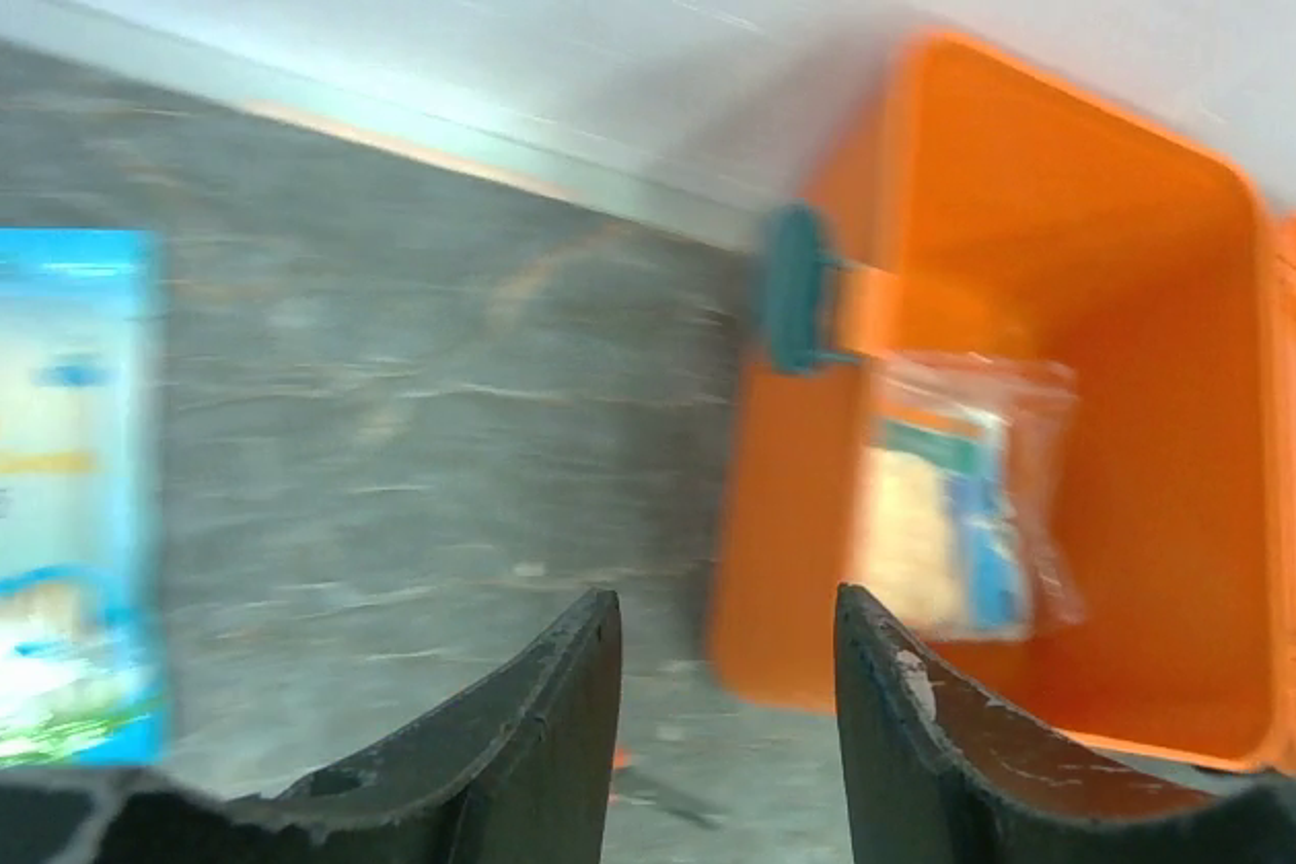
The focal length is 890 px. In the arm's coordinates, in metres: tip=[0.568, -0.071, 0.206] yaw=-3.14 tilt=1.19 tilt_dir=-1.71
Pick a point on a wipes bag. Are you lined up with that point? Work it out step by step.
Wipes bag: pixel (5, 657)
Spot straight below the gripper: (549, 688)
Gap right in the picture ~ -0.158 m
Gap up in the picture ~ 0.003 m
Picture right, in the arm's axes = (cos(yaw), sin(yaw)) = (cos(-3.14), sin(-3.14)) = (-1.000, -0.002)
Picture up, in the arm's axes = (-sin(yaw), cos(yaw)) = (0.002, -1.000)
Move = gap right * picture right + gap up * picture up = -0.158 * (-1.000, -0.002) + 0.003 * (0.002, -1.000) = (0.158, -0.003) m
Target = tip + move = (0.568, -0.071) + (0.158, -0.003) = (0.726, -0.074) m
Length of the move = sqrt(0.158**2 + (-0.003)**2) = 0.158 m
Lined up (within 0.02 m)? 0.158 >= 0.02, so no
